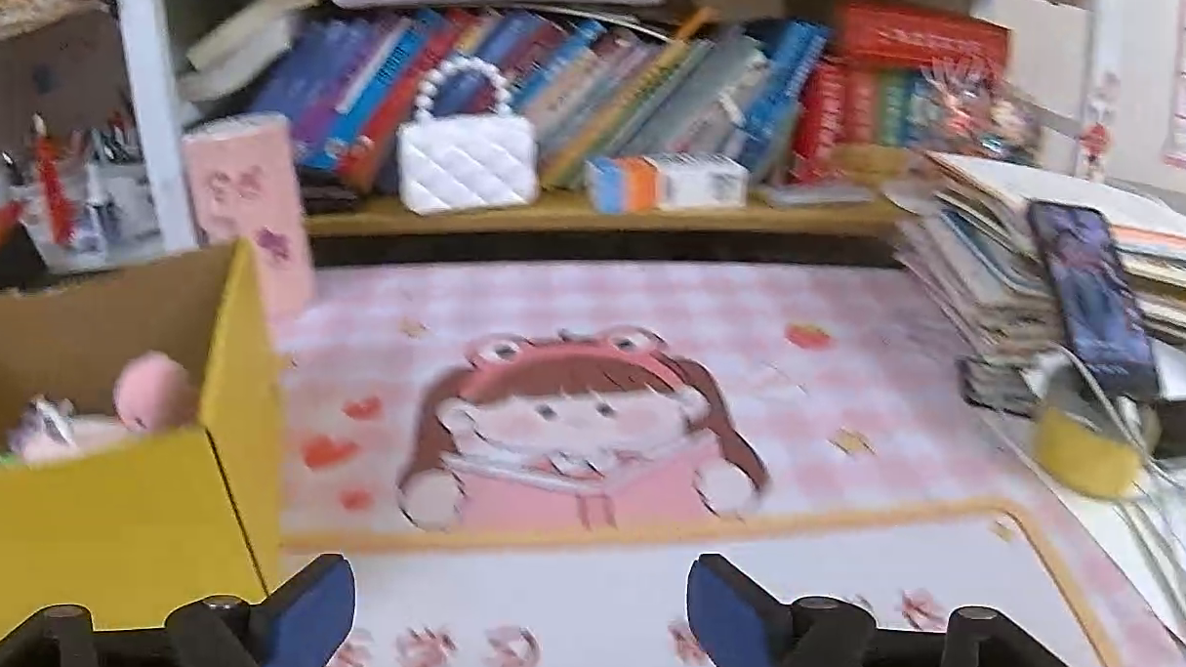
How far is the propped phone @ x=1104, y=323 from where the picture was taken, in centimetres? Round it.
Maybe 36 centimetres.

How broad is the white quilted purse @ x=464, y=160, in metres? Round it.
Close to 0.12 metres.

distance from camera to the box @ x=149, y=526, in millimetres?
About 265 millimetres from the camera.

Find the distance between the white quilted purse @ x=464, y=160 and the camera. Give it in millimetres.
Approximately 649 millimetres.

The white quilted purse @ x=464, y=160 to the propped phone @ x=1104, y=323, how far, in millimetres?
approx 547 millimetres

